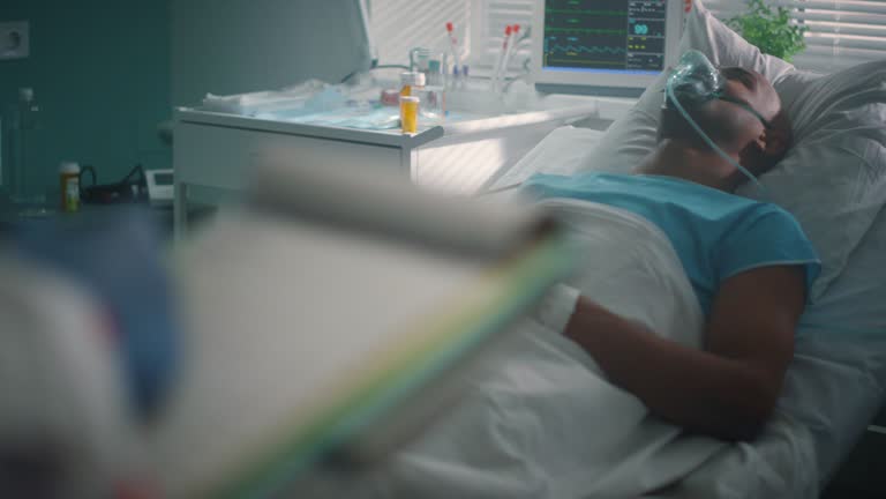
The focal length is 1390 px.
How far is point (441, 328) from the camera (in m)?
1.190
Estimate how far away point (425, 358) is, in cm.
118.9
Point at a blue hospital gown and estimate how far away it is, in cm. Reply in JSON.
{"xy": [697, 223], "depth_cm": 215.4}
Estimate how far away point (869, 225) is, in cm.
230.4
